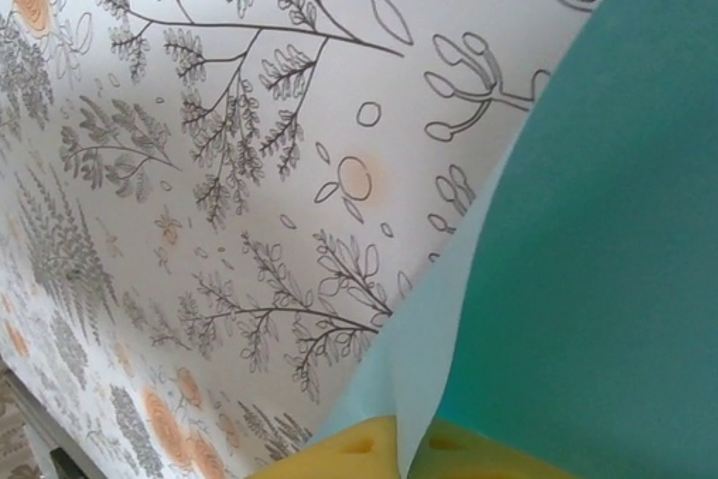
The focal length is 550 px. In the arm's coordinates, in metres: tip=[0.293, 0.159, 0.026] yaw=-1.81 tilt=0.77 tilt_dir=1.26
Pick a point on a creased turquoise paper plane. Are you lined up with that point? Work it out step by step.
Creased turquoise paper plane: pixel (649, 325)
Where the gripper would land if lowered straight down: (462, 394)
Error right in the image ≈ 0.031 m
Error up in the image ≈ 0.029 m
Image right, in the arm's axes = (cos(yaw), sin(yaw)) = (cos(-1.81), sin(-1.81)) = (-0.237, -0.972)
Image up, in the arm's axes = (-sin(yaw), cos(yaw)) = (0.972, -0.237)
Move = error right * image right + error up * image up = 0.031 * (-0.237, -0.972) + 0.029 * (0.972, -0.237) = (0.021, -0.037) m
Goal = tip + move = (0.293, 0.159) + (0.021, -0.037) = (0.314, 0.122) m
Distance to move = sqrt(0.021^2 + (-0.037)^2) = 0.043 m
Lined up (within 0.02 m)? 0.043 >= 0.02, so no
